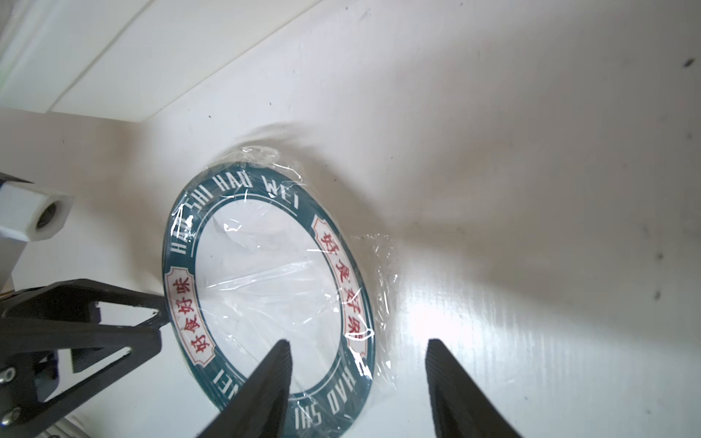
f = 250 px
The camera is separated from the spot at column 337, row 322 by 6 in.
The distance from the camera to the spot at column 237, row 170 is 6 in.
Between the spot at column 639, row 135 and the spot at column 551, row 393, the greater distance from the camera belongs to the spot at column 551, row 393.
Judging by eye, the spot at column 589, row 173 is 4 in from the camera.
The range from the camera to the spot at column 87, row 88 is 6 in.
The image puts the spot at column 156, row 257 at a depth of 9 in.
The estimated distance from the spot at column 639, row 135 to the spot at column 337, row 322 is 6 in.
